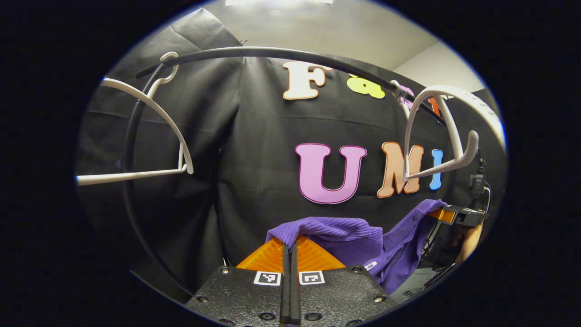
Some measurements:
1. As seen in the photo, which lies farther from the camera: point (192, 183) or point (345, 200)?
Point (345, 200)
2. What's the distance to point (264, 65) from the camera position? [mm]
647 mm
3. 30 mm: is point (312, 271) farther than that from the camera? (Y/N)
Y
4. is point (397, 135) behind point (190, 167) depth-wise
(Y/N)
Y
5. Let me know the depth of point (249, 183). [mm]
550 mm
